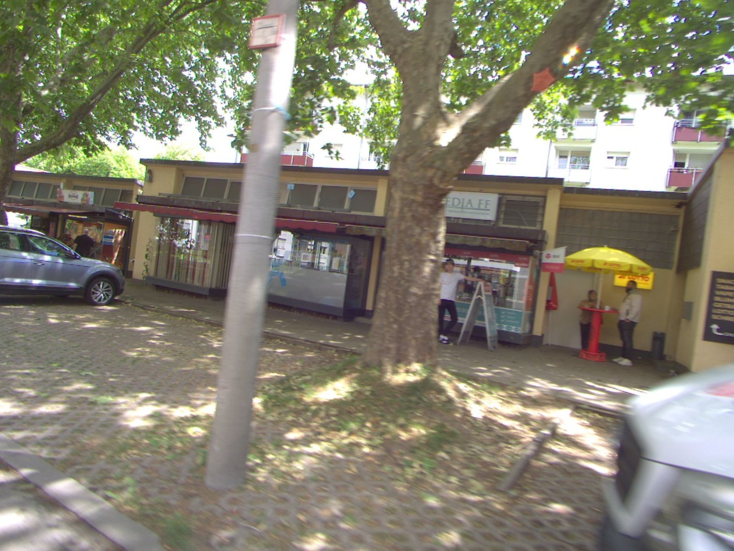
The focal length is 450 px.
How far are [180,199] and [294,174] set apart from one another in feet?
15.4

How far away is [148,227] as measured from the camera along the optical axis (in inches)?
637

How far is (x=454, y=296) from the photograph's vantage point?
32.8ft

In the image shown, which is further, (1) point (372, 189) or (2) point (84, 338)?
(1) point (372, 189)

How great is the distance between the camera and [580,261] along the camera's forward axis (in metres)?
9.40

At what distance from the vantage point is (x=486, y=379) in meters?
6.59

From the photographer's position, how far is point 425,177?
16.5 ft

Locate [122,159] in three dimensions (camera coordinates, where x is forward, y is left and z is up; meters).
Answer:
(74.16, 38.48, 17.54)

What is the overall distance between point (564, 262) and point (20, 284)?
1130cm

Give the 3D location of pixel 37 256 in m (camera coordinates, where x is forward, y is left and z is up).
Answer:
(9.92, 6.91, 0.37)

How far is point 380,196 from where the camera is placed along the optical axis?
12.6 meters

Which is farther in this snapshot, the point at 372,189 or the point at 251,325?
the point at 372,189

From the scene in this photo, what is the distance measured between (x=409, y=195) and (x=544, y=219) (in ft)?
22.5

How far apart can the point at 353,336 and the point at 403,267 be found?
462 cm

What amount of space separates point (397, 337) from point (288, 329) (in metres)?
5.02

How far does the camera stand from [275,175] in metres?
3.04

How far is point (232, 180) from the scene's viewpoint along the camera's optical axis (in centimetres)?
1519

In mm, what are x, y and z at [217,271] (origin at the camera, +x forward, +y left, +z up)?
(14271, 4585, 106)

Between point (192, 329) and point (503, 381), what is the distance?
6237 mm

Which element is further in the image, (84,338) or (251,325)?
(84,338)

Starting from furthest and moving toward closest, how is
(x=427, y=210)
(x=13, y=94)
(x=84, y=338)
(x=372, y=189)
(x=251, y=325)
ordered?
(x=372, y=189)
(x=84, y=338)
(x=13, y=94)
(x=427, y=210)
(x=251, y=325)

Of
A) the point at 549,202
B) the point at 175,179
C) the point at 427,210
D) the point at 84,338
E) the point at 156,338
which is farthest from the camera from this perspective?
the point at 175,179

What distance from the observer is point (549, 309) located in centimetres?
1113
